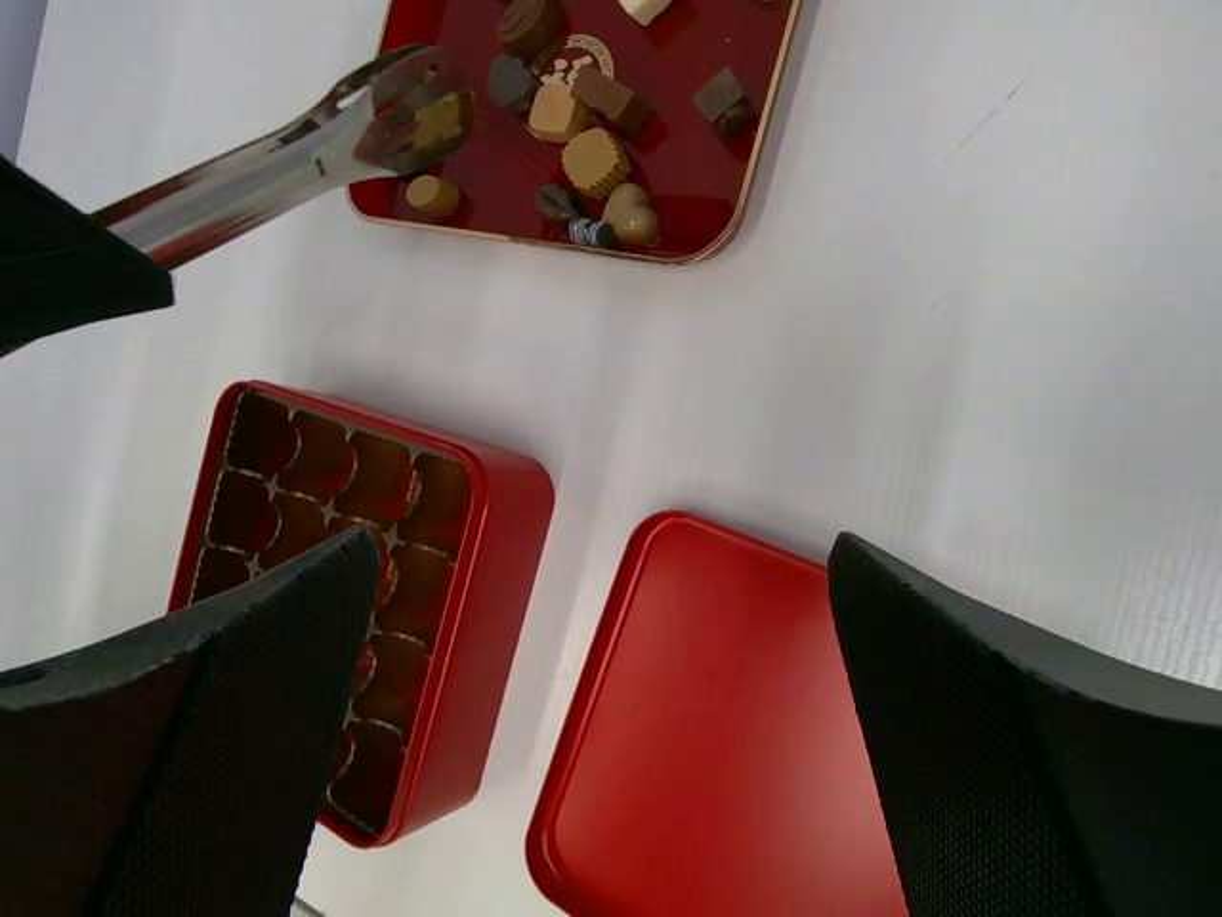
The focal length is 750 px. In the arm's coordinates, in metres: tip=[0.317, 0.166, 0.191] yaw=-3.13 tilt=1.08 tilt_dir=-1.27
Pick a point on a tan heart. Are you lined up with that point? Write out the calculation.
Tan heart: at (631, 214)
Spot straight below the gripper: (808, 555)
Error right in the picture ≈ -0.071 m
Error up in the picture ≈ 0.153 m
Picture right, in the arm's axes = (cos(yaw), sin(yaw)) = (cos(-3.13), sin(-3.13)) = (-1.000, -0.012)
Picture up, in the arm's axes = (-sin(yaw), cos(yaw)) = (0.012, -1.000)
Move = error right * picture right + error up * picture up = -0.071 * (-1.000, -0.012) + 0.153 * (0.012, -1.000) = (0.073, -0.152) m
Target = tip + move = (0.317, 0.166) + (0.073, -0.152) = (0.390, 0.014) m
Length of the move = sqrt(0.073^2 + (-0.152)^2) = 0.169 m
Lined up (within 0.02 m)? 0.169 >= 0.02, so no
